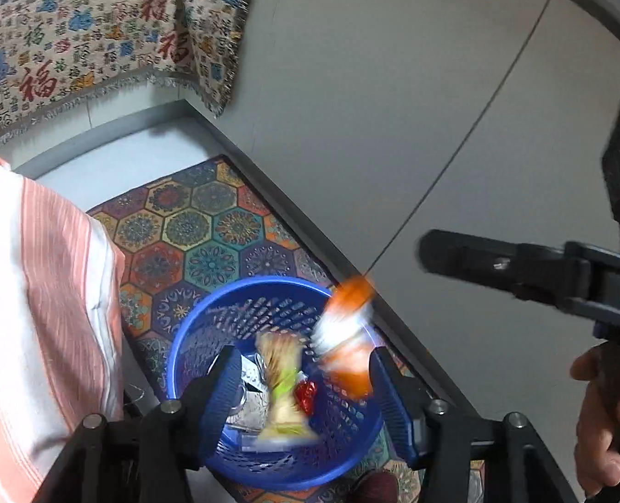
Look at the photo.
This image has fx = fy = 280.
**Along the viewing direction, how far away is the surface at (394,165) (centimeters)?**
40.3

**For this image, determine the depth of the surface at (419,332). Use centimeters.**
51.5

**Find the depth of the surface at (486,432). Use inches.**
2.3

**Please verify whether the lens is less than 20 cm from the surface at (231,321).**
No

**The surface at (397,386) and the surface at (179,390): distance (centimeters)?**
22.6

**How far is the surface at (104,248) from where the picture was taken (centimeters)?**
17.8

